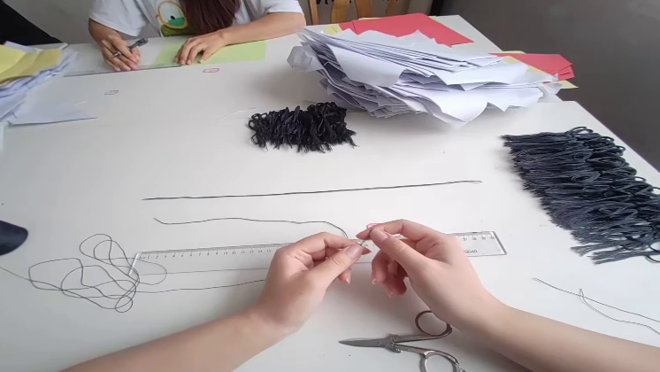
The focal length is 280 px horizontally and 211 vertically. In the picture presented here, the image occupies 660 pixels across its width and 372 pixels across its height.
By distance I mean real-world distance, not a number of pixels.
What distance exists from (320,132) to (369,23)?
658 millimetres

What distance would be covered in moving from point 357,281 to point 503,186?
254 mm

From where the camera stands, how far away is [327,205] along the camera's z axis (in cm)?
35.9

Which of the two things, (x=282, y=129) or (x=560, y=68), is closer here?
(x=282, y=129)

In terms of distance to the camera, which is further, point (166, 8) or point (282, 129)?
point (166, 8)

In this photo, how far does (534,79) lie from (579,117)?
11.4 centimetres

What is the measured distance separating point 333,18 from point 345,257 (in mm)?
1551

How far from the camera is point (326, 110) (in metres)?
0.459

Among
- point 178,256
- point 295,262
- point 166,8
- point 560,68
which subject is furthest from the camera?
point 166,8

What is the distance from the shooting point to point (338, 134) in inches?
17.26

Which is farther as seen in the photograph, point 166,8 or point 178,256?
point 166,8

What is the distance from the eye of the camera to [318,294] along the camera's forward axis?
216 mm

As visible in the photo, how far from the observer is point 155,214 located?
0.362 meters

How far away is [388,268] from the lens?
0.245 metres

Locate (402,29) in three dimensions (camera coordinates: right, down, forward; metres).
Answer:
(0.185, -0.538, 0.780)

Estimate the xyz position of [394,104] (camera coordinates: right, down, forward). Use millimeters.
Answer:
(94, -160, 437)

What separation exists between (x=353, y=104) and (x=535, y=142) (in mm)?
281

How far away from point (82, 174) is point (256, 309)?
41.7cm

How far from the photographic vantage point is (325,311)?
26.2cm

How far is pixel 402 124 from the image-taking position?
0.474m

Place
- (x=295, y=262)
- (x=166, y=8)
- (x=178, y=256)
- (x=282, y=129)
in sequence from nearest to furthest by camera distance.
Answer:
(x=295, y=262) < (x=178, y=256) < (x=282, y=129) < (x=166, y=8)

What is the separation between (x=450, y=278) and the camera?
20.9 centimetres

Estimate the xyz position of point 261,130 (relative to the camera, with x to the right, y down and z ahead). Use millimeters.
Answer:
(-116, -120, 468)
